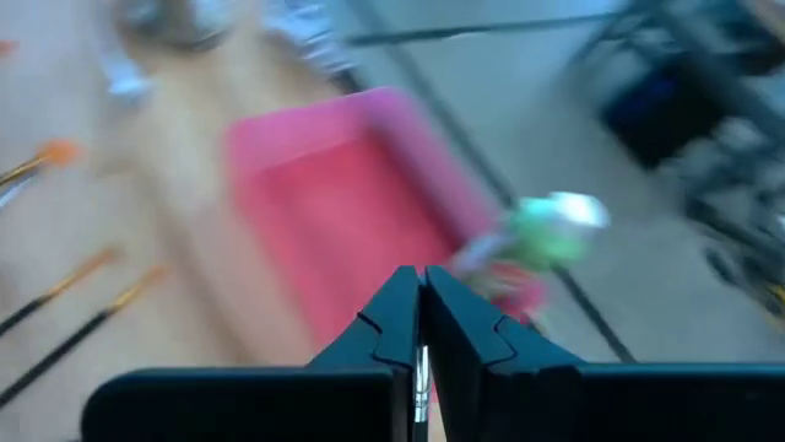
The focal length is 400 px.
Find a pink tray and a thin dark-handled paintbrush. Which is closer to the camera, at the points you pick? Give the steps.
Pink tray: pixel (361, 204), depth ≈ 40.3 cm
Thin dark-handled paintbrush: pixel (156, 274), depth ≈ 29.9 cm
Comparison: 29.9 < 40.3
Answer: thin dark-handled paintbrush
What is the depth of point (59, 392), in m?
0.246
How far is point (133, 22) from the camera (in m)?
0.385
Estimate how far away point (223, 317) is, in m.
0.304
